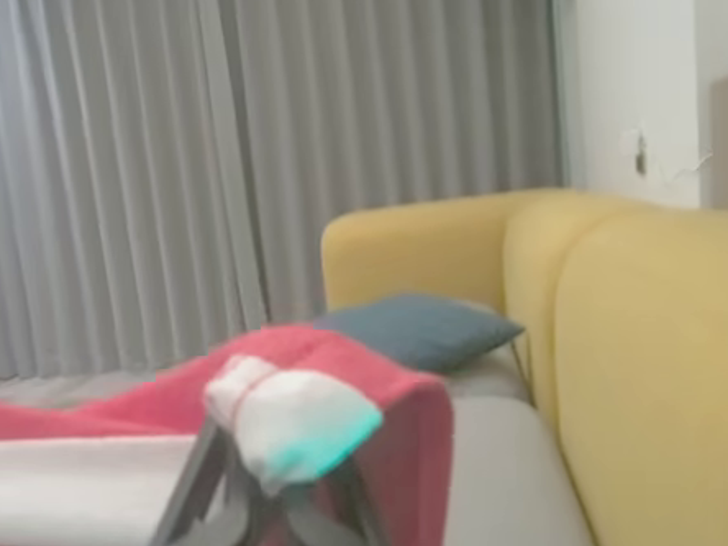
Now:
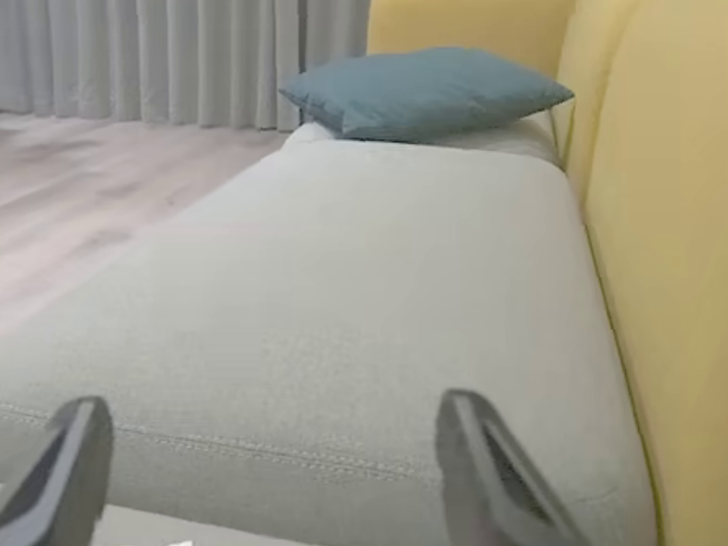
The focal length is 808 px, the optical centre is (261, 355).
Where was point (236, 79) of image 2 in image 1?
[207, 323]
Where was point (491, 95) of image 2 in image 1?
[451, 344]
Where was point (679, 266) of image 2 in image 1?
out of view
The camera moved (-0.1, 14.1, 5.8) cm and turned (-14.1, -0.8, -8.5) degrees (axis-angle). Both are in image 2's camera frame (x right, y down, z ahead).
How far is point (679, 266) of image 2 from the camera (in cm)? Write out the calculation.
Match in image 1: out of view, so can't triangulate
Depth ≈ 64.2 cm
